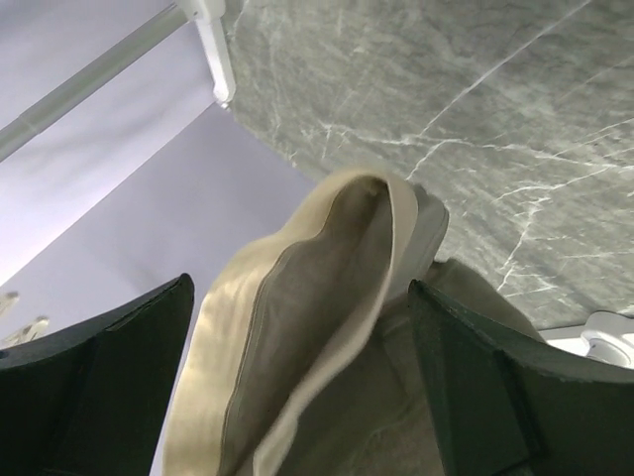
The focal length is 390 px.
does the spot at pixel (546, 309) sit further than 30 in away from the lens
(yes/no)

no

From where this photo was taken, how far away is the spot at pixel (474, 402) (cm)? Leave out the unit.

9

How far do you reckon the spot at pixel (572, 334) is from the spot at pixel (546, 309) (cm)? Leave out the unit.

4

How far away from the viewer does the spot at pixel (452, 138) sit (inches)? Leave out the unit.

14

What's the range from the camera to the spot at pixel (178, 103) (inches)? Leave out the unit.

28

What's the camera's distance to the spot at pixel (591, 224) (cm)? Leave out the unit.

31

